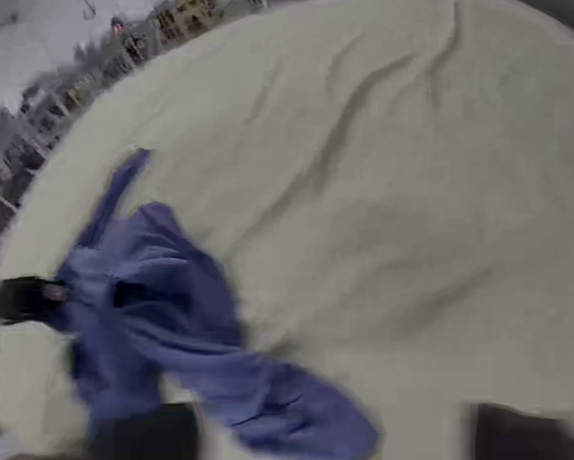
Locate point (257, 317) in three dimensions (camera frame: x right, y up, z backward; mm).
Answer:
(-25, -69, -215)

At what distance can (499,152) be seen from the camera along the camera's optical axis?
0.758ft

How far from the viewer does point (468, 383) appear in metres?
0.140

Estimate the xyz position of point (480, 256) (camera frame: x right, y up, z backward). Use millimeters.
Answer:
(151, -16, -183)

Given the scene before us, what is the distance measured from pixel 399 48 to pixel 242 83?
0.942 ft

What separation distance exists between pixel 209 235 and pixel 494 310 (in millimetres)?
266

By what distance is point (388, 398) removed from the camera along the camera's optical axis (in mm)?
153

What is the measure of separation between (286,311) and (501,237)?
189 millimetres

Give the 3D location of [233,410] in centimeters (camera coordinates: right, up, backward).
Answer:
(-4.4, -12.8, -17.3)

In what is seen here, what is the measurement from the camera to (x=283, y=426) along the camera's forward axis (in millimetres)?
158

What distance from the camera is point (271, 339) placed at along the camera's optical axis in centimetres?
20.1

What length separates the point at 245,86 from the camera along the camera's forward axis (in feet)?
1.532

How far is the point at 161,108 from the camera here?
55.6 cm

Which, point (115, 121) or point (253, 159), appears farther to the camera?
point (115, 121)

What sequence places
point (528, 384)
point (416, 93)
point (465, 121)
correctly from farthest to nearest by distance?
point (416, 93), point (465, 121), point (528, 384)

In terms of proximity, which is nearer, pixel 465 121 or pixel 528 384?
pixel 528 384

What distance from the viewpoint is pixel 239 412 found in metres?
0.171

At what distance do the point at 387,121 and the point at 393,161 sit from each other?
0.071 meters

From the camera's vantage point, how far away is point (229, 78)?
51.9 centimetres

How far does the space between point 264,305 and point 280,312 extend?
0.016 metres

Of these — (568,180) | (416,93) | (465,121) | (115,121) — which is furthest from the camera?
(115,121)

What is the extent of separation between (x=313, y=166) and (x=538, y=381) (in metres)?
0.282

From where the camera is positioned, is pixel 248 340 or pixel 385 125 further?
pixel 385 125
